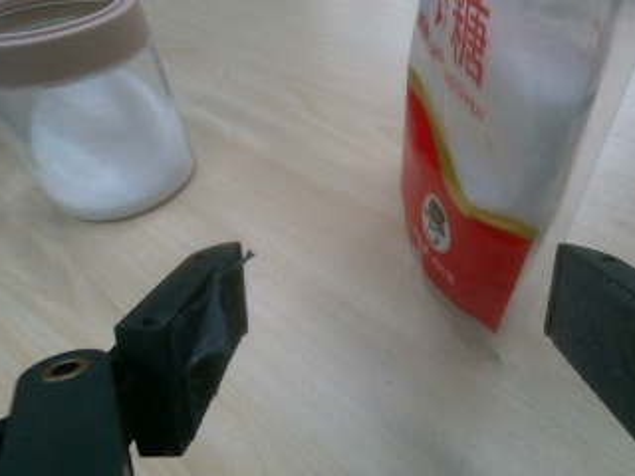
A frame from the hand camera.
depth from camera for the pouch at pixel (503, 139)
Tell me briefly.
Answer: Maybe 10.9 centimeters.
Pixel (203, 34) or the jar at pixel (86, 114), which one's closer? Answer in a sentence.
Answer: The nearer one is the jar at pixel (86, 114).
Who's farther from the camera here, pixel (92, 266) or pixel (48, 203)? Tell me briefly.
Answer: Pixel (48, 203), I'd say.
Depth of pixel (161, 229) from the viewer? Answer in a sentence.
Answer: It's roughly 22.9 centimeters from the lens.
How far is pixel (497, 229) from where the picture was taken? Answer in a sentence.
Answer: I'd say 12.5 centimeters.
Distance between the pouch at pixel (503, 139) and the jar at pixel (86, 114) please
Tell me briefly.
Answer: Approximately 17.3 centimeters.
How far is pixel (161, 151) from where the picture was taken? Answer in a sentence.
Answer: Its depth is about 22.7 centimeters.
